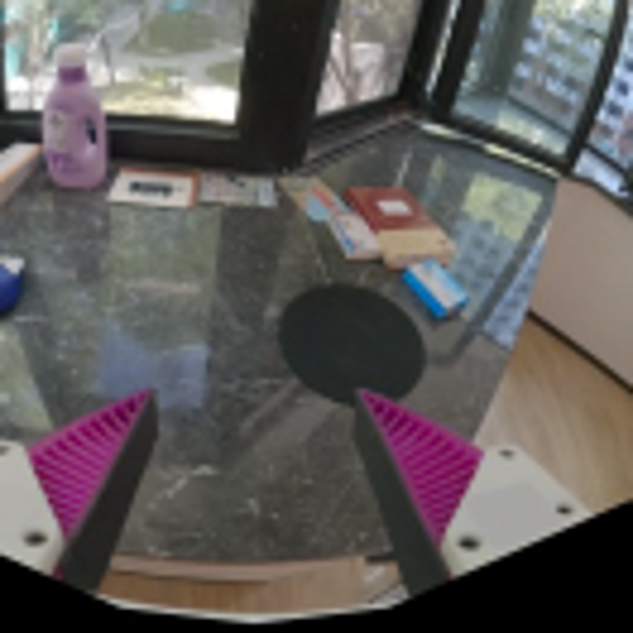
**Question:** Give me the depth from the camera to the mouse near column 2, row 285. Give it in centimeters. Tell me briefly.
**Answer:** 44.8 cm from the camera.

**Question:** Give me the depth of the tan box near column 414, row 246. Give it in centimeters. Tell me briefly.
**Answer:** 74.0 cm from the camera.

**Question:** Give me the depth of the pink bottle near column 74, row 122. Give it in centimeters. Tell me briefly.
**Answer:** 57.0 cm from the camera.

